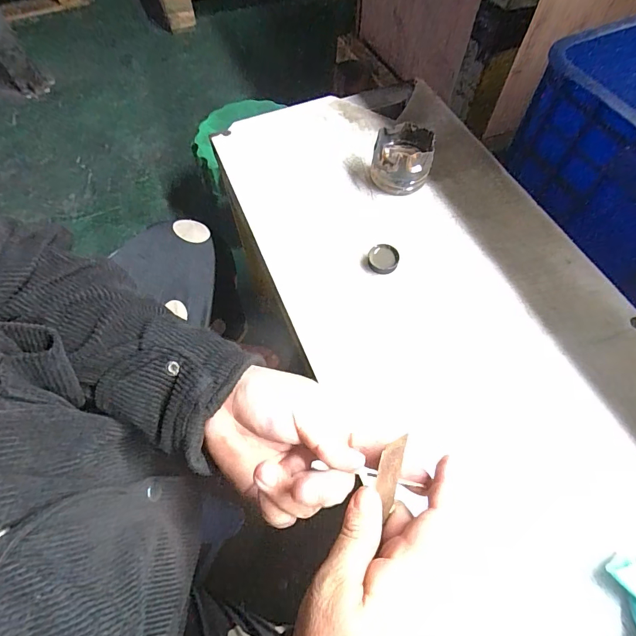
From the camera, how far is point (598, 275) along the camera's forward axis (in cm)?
37.7

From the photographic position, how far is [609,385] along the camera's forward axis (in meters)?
0.329

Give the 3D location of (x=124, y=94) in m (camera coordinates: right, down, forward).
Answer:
(-0.734, -0.849, 1.479)

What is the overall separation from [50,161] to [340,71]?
976mm

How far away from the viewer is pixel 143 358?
0.257 meters

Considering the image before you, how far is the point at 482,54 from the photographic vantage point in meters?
0.527

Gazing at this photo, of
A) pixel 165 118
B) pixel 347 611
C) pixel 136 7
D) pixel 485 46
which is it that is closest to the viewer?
pixel 347 611

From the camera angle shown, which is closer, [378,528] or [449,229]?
[378,528]

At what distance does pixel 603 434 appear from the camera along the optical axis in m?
0.314

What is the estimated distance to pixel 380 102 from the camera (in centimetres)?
54.3

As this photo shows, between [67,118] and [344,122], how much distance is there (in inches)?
52.25

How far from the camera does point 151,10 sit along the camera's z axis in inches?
65.38

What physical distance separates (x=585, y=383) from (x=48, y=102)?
1.808 meters

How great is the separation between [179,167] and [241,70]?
69.2 cm

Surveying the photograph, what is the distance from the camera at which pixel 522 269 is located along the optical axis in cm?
38.6

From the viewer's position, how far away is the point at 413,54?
40.90 inches

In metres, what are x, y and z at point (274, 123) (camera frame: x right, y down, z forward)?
(-0.056, -0.254, 0.505)

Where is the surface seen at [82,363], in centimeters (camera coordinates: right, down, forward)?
(-15.4, 2.9, 25.6)

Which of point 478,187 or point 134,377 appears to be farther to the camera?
point 478,187

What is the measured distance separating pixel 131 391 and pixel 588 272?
42.0cm

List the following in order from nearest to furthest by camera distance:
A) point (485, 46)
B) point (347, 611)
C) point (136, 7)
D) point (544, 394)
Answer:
point (347, 611), point (544, 394), point (485, 46), point (136, 7)

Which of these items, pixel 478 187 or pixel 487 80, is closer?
pixel 478 187

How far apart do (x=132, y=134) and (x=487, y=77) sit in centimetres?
122.7
